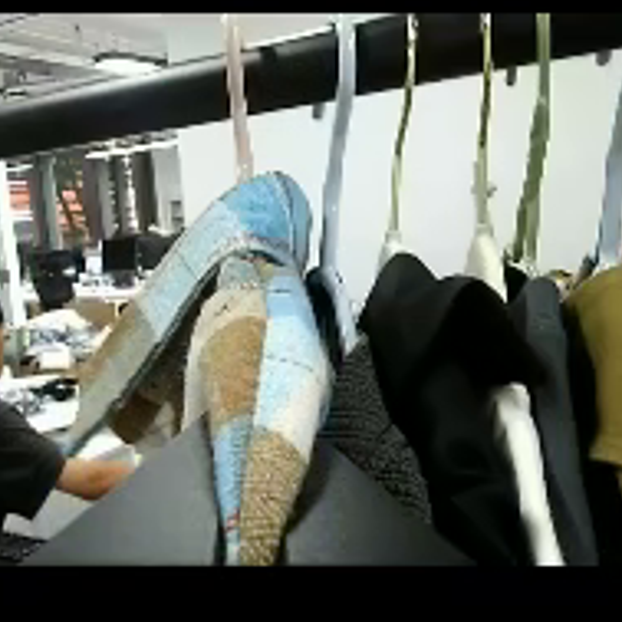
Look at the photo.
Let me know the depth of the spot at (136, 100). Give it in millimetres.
Approx. 343 millimetres
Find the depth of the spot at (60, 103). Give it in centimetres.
Approx. 36.1 centimetres
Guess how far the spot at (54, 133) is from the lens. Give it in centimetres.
Approx. 37.0 centimetres
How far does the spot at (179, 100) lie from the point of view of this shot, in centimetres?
Approx. 33.6 centimetres
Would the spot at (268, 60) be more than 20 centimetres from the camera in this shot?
Yes
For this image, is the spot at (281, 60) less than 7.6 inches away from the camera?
No
